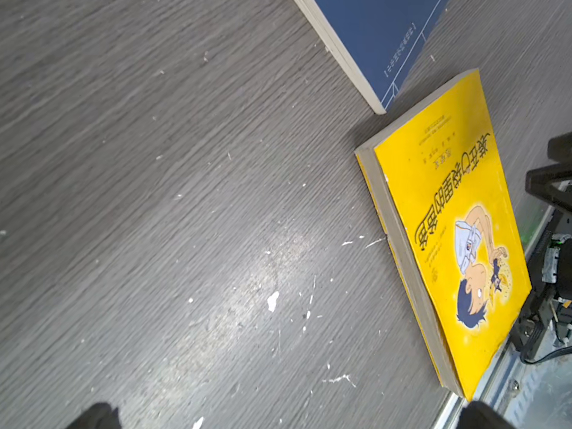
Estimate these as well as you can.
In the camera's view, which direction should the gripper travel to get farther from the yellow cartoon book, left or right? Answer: left
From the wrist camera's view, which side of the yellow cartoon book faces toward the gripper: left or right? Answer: left
